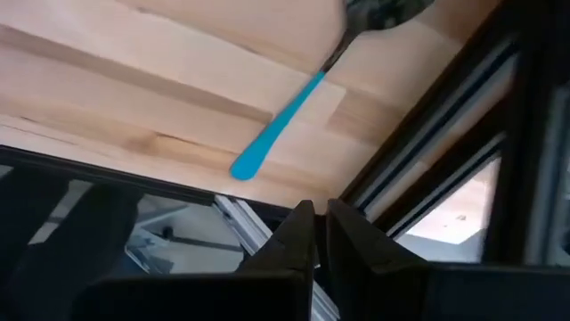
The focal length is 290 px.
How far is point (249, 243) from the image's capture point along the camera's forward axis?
0.24 meters

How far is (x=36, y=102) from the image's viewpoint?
183mm

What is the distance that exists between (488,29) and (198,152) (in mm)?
200

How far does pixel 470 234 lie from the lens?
311 mm

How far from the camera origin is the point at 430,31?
15.9 centimetres

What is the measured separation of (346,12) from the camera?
0.15 m

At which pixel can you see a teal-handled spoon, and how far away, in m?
[285, 116], 0.198 m

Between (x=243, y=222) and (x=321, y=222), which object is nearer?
(x=321, y=222)

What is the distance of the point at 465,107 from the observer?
6.91 inches

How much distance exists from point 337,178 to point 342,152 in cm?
3.1

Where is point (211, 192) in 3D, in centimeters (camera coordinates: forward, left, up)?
(25.3, 7.0, -2.8)

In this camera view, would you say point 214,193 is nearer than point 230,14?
No

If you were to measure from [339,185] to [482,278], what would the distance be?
0.22 m

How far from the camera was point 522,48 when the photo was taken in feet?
0.47

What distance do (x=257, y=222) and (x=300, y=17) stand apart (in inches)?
6.61

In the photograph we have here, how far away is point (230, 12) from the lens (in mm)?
149

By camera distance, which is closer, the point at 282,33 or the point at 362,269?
the point at 362,269

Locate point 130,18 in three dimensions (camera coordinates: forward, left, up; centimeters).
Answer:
(14.9, 8.4, 7.4)
